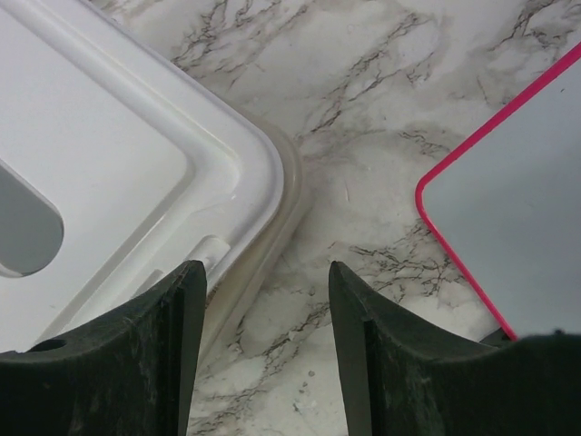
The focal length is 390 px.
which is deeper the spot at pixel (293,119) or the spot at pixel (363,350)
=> The spot at pixel (293,119) is farther.
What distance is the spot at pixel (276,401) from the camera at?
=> Maybe 0.356 m.
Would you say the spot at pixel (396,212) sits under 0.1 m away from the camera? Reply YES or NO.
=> NO.
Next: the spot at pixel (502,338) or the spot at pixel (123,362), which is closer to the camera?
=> The spot at pixel (123,362), by the look of it.
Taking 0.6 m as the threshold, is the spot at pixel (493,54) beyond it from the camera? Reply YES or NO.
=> NO.
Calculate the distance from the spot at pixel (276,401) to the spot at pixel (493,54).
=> roughly 0.343 m
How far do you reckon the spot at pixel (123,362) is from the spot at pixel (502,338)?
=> Just about 0.287 m.
